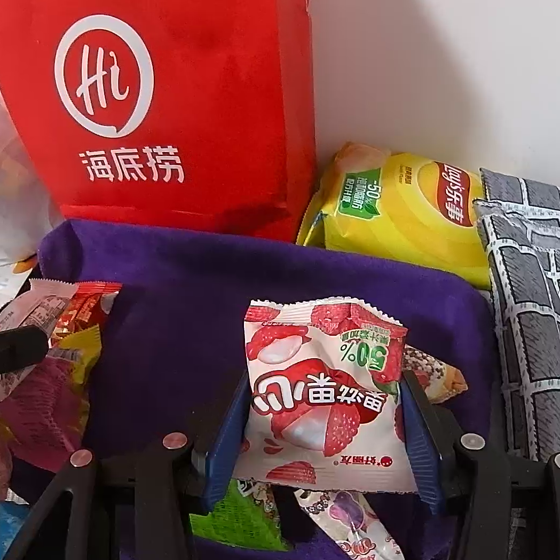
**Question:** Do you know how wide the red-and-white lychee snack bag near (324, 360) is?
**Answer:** 47 mm

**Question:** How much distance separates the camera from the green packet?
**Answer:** 110 mm

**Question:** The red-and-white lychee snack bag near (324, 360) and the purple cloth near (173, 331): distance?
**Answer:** 139 mm

